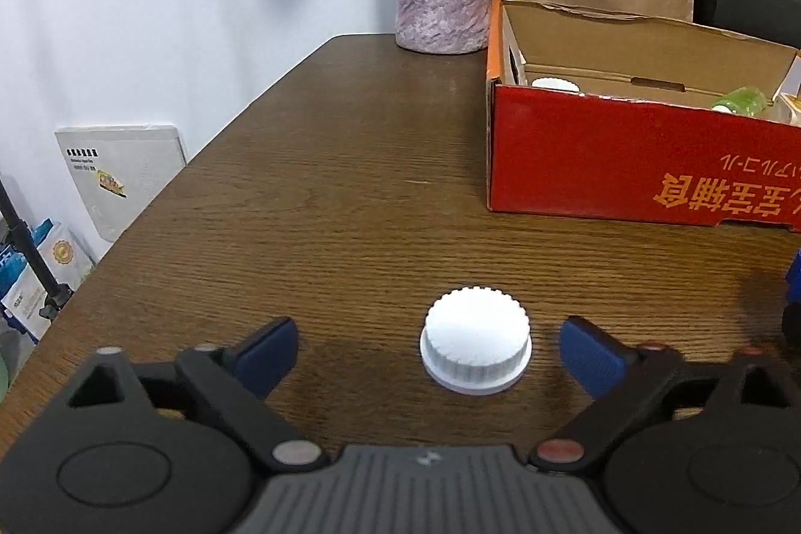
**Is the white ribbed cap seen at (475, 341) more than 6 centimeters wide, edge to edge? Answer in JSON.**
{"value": false}

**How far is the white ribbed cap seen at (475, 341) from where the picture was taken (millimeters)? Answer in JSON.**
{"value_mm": 148}

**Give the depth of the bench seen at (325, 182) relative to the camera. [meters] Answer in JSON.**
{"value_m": 0.258}

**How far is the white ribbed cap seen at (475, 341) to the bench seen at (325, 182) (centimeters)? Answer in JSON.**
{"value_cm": 14.7}

